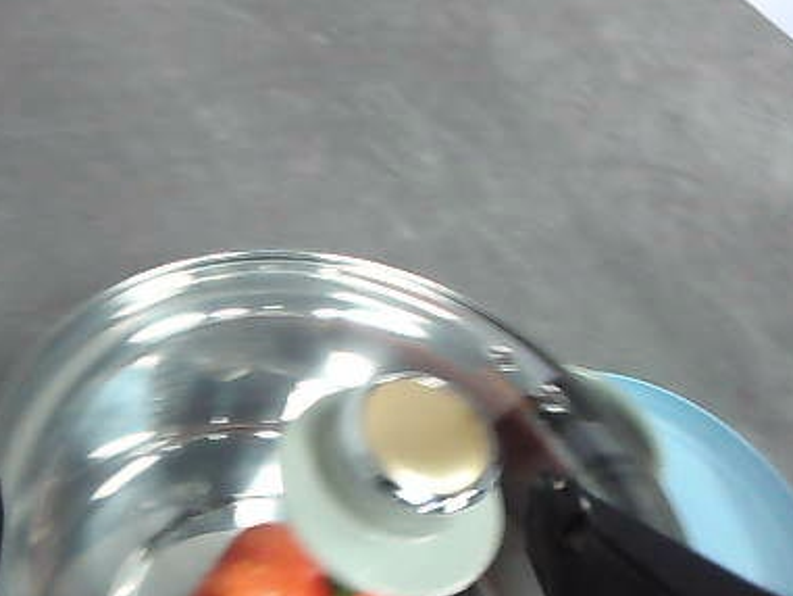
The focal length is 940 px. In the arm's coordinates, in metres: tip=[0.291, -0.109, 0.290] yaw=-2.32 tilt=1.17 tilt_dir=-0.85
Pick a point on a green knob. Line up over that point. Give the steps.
Green knob: at (400, 482)
Spot straight below the gripper: below the image
Offset right in the image ≈ 0.056 m
Offset up in the image ≈ 0.072 m
Image right, in the arm's axes = (cos(yaw), sin(yaw)) = (cos(-2.32), sin(-2.32)) = (-0.681, -0.732)
Image up, in the arm's axes = (-sin(yaw), cos(yaw)) = (0.732, -0.681)
Move = offset right × image right + offset up × image up = 0.056 × (-0.681, -0.732) + 0.072 × (0.732, -0.681) = (0.015, -0.090) m
Goal = tip + move = (0.291, -0.109) + (0.015, -0.090) = (0.306, -0.199) m
Distance to move = √(0.015² + (-0.090)²) = 0.091 m
Lined up before the move (within 0.02 m)? 0.091 ≥ 0.02, so no
